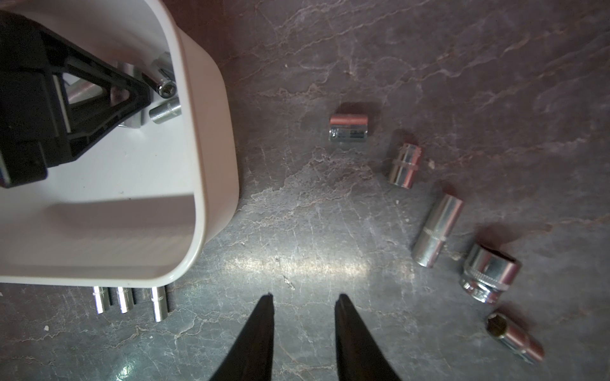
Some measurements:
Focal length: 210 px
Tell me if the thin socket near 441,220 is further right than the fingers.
yes
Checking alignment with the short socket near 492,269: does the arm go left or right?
right
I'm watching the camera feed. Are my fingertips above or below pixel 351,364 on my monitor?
above
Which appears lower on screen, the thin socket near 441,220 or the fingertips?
the fingertips
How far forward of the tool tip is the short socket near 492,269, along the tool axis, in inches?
1.3in
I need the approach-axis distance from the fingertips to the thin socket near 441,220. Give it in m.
0.053m
